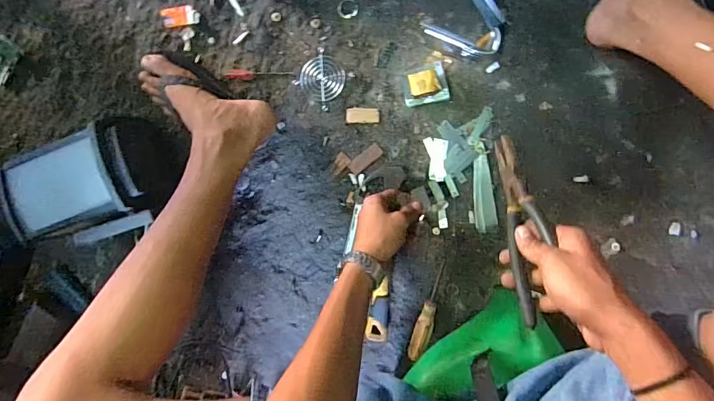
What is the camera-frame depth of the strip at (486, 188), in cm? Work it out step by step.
Edge pixels: (477, 155), (488, 231)
True span across the line of sight ~ 11.8 cm
Apparent span = sqrt((488 - 477)**2 + (231 - 155)**2) = 77 px
Focal length ~ 430 px
Distance = focal length * true span / apparent span = 430 * 11.8 / 77 = 65.9 cm
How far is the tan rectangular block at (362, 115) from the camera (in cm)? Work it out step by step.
Edge pixels: (345, 115), (380, 115)
True span across the line of sight ~ 5.5 cm
Apparent span = 380 - 345 = 35 px
Distance = focal length * true span / apparent span = 430 * 5.5 / 35 = 67.6 cm
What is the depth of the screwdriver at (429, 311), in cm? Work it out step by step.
Edge pixels: (444, 259), (413, 363)
True span across the line of sight ~ 16.7 cm
Apparent span = sqrt((444 - 413)**2 + (363 - 259)**2) = 109 px
Distance = focal length * true span / apparent span = 430 * 16.7 / 109 = 65.9 cm
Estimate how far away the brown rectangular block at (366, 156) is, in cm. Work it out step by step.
Edge pixels: (349, 172), (380, 147)
True span across the line of sight ~ 6.5 cm
Apparent span = sqrt((380 - 349)**2 + (172 - 147)**2) = 40 px
Distance = focal length * true span / apparent span = 430 * 6.5 / 40 = 69.9 cm
